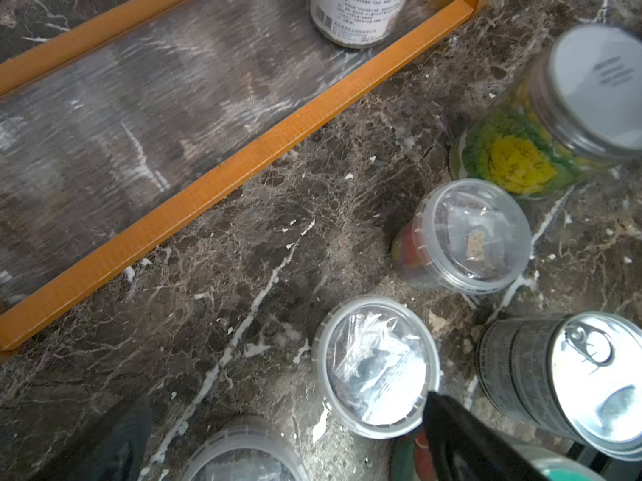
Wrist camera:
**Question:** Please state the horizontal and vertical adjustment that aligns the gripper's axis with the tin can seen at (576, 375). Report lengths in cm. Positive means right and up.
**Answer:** (16.8, -4.9)

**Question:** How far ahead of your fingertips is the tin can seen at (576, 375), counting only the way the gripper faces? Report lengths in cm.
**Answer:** 5.4

